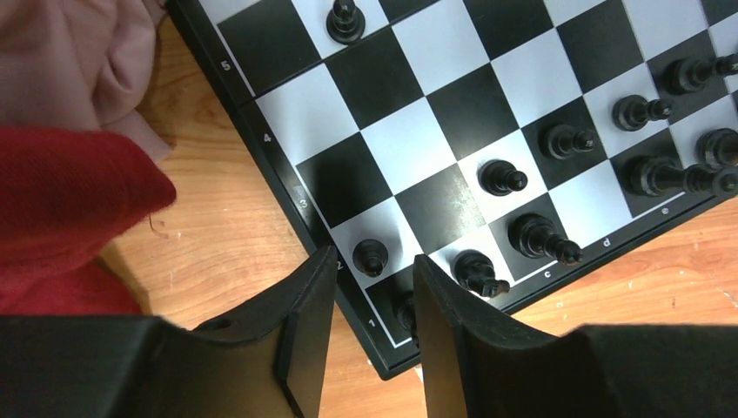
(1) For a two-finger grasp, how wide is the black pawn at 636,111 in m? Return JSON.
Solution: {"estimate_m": 0.012}
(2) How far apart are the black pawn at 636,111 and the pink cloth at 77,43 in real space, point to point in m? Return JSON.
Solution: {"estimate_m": 0.211}
